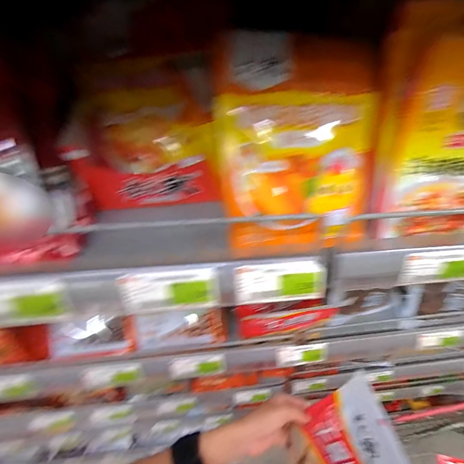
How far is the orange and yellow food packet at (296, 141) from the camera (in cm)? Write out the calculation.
Endpoints: (292, 34), (292, 247)
Physical size ≈ 18.2 cm
Size in pixels = 247 - 34 = 213 px
Focal length ≈ 260 px
Depth = focal length · physical size / size in pixels = 260 · 18.2 / 213 = 22.2 cm
